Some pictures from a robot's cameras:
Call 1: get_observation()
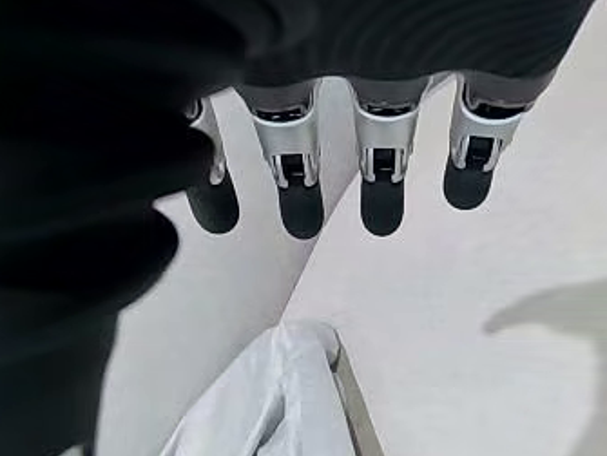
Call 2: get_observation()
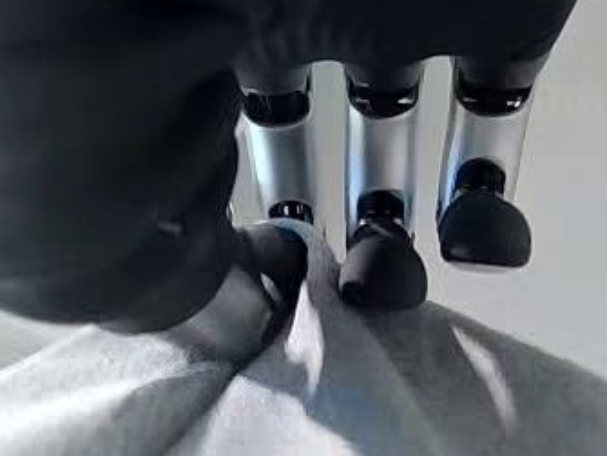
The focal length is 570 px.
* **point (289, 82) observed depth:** 12.2 cm.
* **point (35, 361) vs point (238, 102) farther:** Point (35, 361).
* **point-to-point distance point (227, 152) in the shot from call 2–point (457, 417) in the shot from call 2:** 5.3 cm.
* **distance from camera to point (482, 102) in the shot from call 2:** 12.3 cm.
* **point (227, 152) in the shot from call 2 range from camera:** 7.6 cm.
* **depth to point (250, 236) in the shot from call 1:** 50.5 cm.
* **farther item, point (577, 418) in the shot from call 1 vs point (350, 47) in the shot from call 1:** Point (577, 418) in the shot from call 1.
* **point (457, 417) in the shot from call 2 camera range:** 8.6 cm.
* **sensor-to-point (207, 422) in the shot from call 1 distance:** 46.2 cm.
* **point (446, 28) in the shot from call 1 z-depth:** 7.5 cm.
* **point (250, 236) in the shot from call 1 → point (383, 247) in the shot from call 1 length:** 13.2 cm.
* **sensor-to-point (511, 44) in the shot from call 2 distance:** 8.6 cm.
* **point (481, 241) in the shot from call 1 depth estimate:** 34.7 cm.
